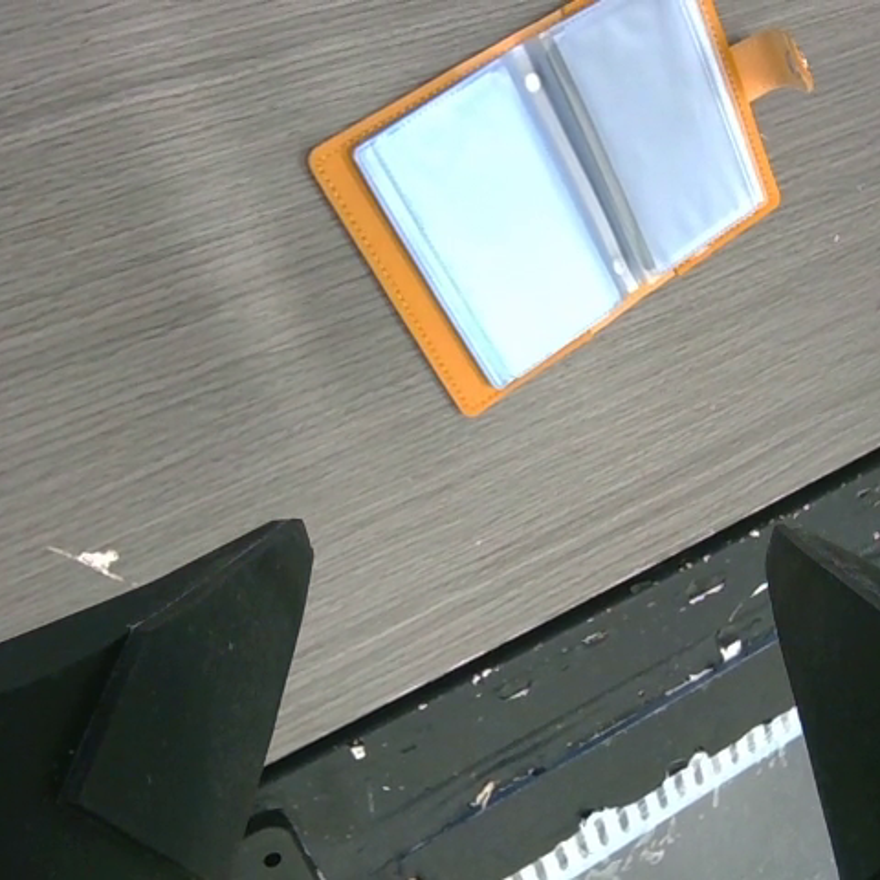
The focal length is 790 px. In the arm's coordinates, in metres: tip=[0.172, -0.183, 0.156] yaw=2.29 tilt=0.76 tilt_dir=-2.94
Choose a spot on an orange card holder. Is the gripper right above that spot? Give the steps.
Orange card holder: at (763, 59)
Going straight down, the gripper lands at: (362, 411)
Offset right in the picture ≈ 0.154 m
Offset up in the picture ≈ 0.126 m
Picture right, in the arm's axes = (cos(yaw), sin(yaw)) = (cos(2.29), sin(2.29)) = (-0.659, 0.752)
Picture up, in the arm's axes = (-sin(yaw), cos(yaw)) = (-0.752, -0.659)
Move = offset right · picture right + offset up · picture up = 0.154 · (-0.659, 0.752) + 0.126 · (-0.752, -0.659) = (-0.196, 0.033) m
Goal = tip + move = (0.172, -0.183) + (-0.196, 0.033) = (-0.024, -0.150) m
Distance to move = √((-0.196)² + 0.033²) = 0.199 m
Lined up (within 0.02 m)? 0.199 ≥ 0.02, so no
